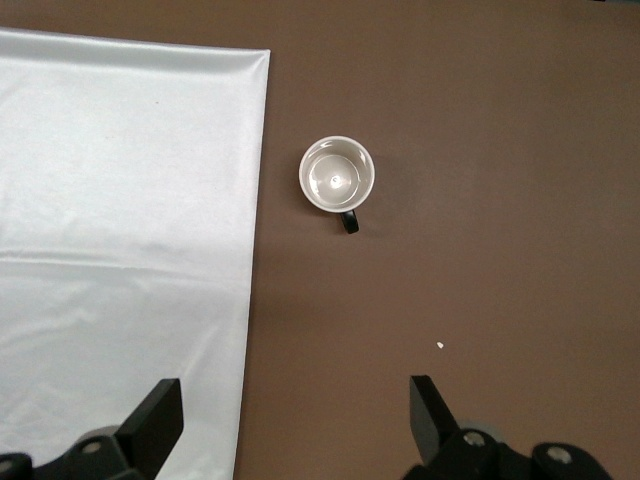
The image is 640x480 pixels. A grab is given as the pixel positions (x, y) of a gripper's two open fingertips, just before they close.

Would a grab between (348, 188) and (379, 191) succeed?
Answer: Yes

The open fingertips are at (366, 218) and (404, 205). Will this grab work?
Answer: No

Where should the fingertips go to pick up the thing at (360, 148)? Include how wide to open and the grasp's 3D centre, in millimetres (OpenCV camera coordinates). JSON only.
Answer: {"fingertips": [[348, 176], [385, 160]], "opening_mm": 54, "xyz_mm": [61, -100, 527]}

